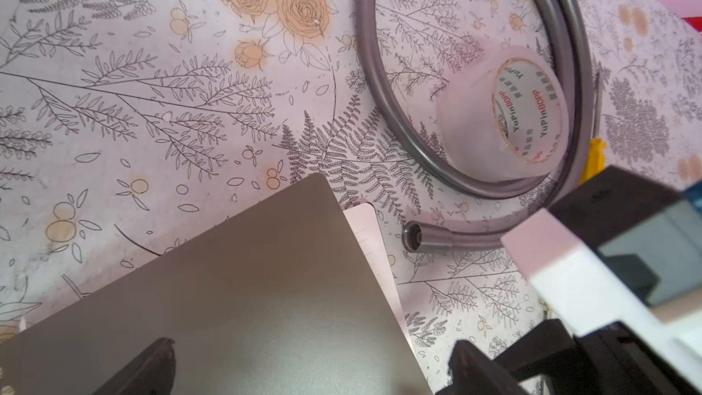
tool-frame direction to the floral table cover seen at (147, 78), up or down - up
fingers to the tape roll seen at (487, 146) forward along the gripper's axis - 14.6 cm
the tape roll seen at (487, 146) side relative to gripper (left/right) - right
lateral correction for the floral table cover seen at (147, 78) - left
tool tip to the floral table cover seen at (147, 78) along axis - 11.7 cm
